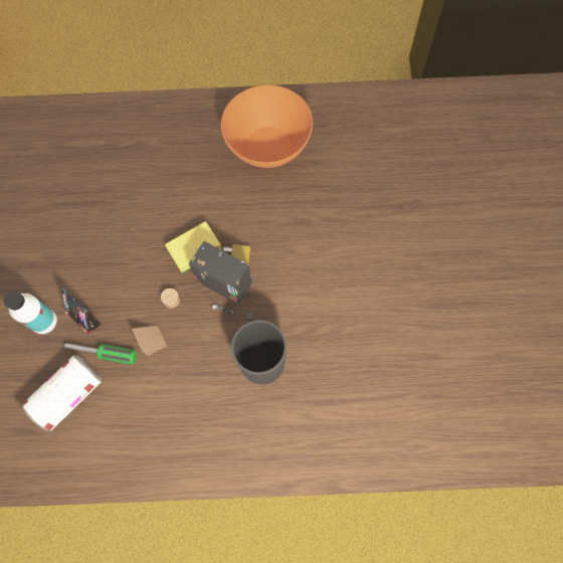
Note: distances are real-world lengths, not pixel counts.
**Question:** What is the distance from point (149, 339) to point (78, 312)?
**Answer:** Approx. 5.3 inches.

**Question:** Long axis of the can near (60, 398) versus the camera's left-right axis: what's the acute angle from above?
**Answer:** Approx. 47 degrees.

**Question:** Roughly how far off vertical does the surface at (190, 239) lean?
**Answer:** Approx. 90 degrees.

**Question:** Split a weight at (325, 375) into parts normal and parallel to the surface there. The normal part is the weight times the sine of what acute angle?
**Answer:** Approx. 90 degrees.

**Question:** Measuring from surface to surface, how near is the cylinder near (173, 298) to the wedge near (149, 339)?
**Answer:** Approx. 1.5 inches.

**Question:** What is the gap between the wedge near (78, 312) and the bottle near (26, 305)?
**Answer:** Approx. 0.7 inches.

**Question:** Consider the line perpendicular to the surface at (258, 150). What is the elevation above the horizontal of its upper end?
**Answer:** Approx. 90 degrees.

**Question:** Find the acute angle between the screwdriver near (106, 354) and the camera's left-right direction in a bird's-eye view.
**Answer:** Approx. 10 degrees.

